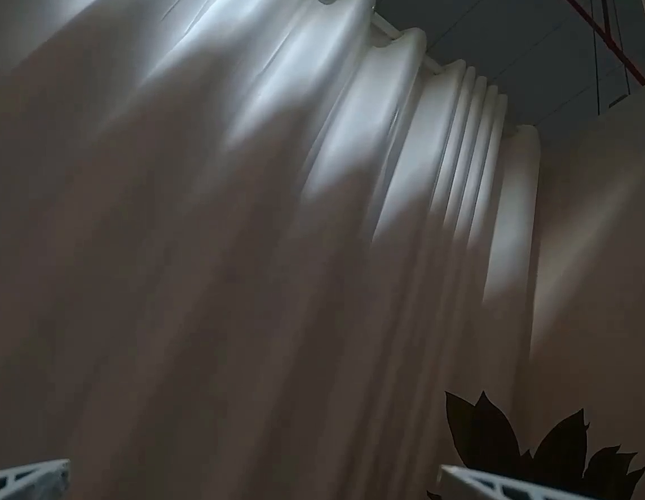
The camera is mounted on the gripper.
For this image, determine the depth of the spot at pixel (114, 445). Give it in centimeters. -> 78.5
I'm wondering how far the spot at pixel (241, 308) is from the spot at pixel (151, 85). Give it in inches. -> 21.7
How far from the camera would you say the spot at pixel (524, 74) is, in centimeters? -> 387.6
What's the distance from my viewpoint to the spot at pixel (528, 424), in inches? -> 56.6
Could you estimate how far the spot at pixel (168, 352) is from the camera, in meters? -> 0.903
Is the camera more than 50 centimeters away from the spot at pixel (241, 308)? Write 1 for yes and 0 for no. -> 1
